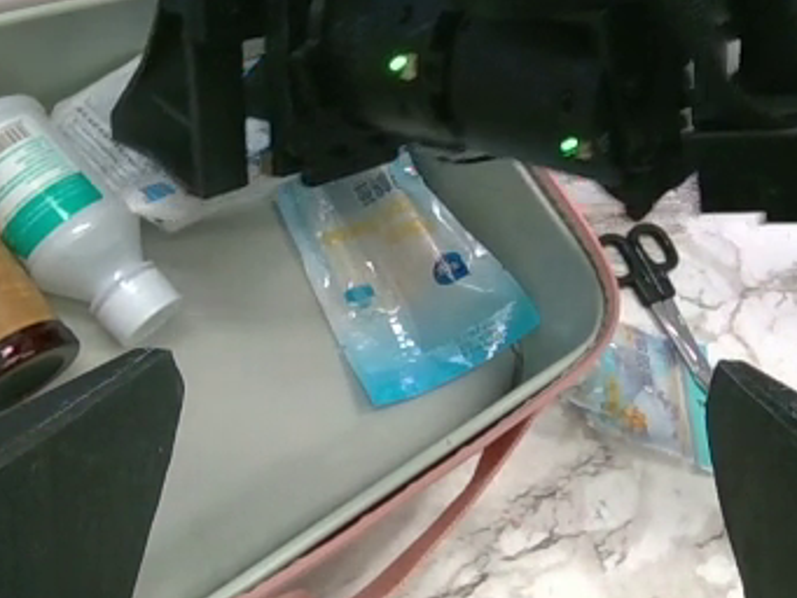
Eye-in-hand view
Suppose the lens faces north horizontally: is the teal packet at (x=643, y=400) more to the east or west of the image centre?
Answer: east
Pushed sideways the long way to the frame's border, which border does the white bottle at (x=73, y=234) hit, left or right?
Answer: right
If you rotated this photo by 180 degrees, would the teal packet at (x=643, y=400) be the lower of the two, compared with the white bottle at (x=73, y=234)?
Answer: no
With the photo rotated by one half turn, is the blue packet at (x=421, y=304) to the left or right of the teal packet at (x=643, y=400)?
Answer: right
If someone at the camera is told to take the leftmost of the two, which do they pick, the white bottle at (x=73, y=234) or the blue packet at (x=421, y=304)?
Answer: the white bottle
